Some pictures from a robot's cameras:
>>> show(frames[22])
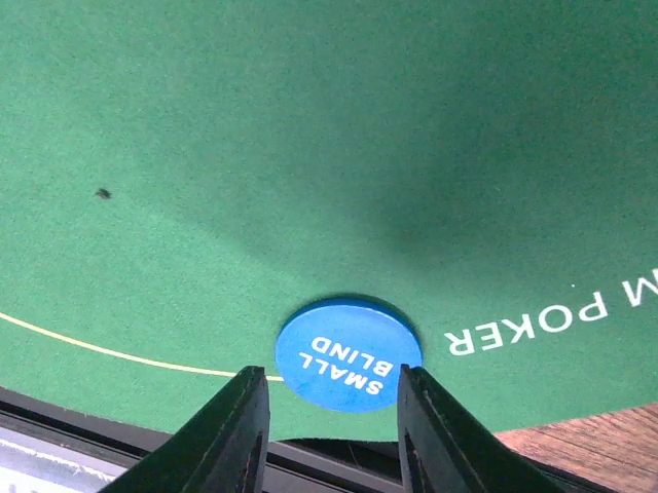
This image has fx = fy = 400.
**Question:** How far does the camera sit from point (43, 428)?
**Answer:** About 17.6 cm.

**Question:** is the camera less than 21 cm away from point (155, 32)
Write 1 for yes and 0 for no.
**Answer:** 1

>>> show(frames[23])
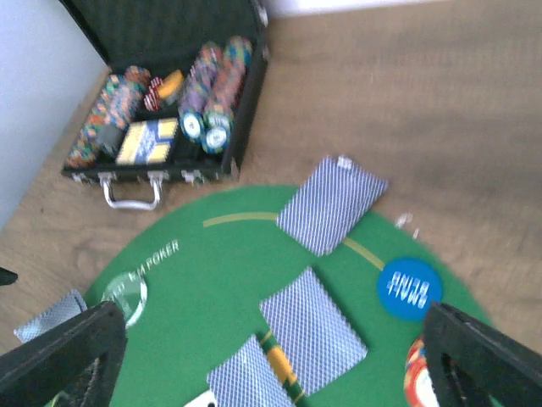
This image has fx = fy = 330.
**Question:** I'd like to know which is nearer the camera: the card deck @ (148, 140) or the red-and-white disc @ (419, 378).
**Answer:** The red-and-white disc.

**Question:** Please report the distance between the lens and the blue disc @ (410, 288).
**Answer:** About 26.3 cm.

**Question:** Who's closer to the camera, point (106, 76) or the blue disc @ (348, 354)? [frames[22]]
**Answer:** Point (106, 76).

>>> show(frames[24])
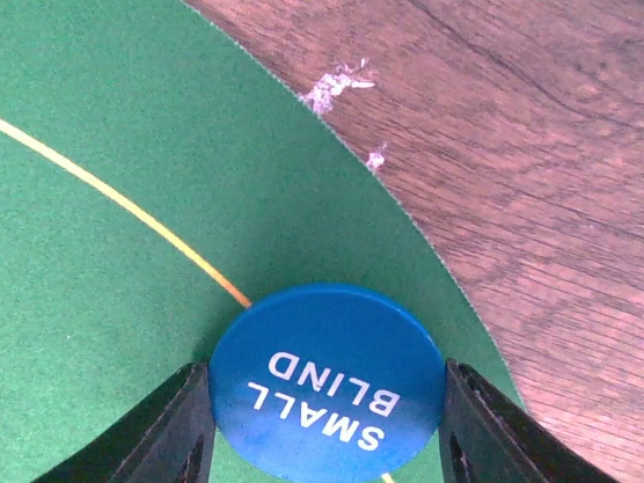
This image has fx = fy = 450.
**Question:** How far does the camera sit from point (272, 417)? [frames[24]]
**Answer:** About 9.1 cm.

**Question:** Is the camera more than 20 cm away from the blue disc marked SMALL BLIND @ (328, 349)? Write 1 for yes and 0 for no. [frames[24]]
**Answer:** 0

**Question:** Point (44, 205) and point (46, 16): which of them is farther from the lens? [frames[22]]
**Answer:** Point (44, 205).

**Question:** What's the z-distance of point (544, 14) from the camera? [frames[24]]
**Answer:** About 8.5 cm.

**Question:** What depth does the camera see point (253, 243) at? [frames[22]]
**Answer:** About 11.7 cm.

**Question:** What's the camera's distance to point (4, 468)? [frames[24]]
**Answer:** About 9.5 cm.

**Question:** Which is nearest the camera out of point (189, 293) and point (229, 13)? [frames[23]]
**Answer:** Point (189, 293).

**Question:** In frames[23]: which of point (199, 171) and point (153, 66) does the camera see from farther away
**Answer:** Point (153, 66).

